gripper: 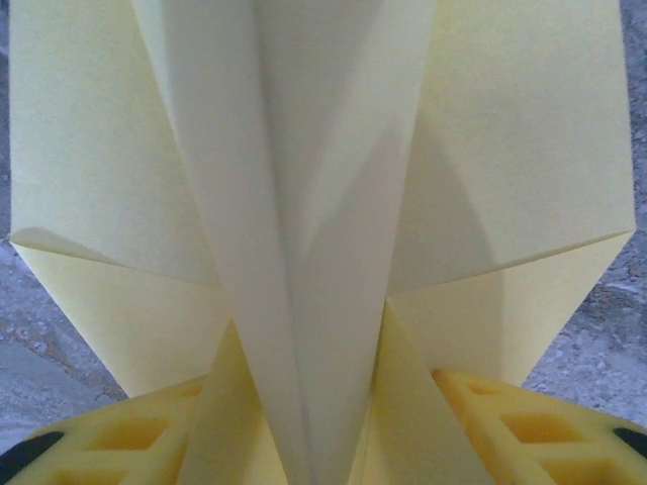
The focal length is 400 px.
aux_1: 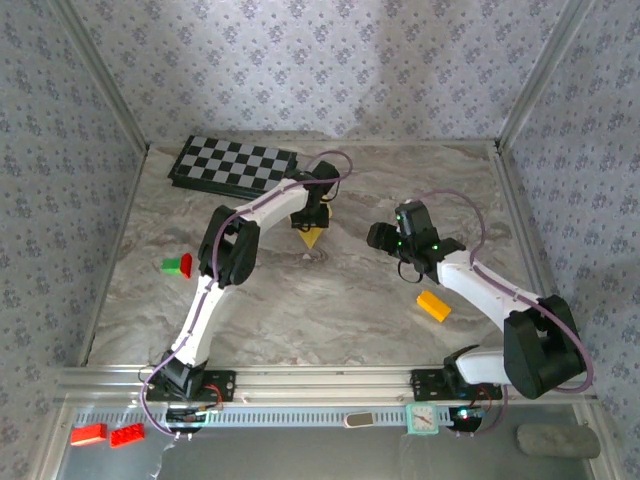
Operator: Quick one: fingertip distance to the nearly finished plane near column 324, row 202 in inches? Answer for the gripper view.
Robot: roughly 2.0 in
